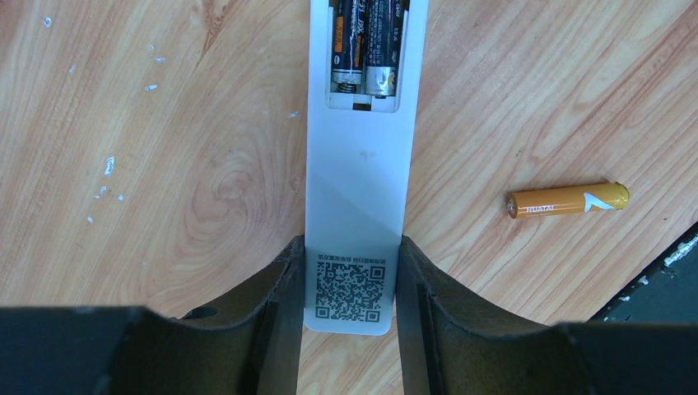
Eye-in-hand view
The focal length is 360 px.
Prompt: Are my finger tips less than 21 centimeters off from the orange battery at pixel <604, 197>?
(A) No
(B) Yes
Response: B

Prompt: Distance from the jaw tips to the dark grey battery at pixel <383, 40> along the approach axis?
(A) 0.8 centimeters
(B) 2.6 centimeters
(C) 1.4 centimeters
Response: B

Prompt: Which way is the dark grey battery at pixel <383, 40>, left or right of the gripper jaws?
(A) left
(B) right
Response: B

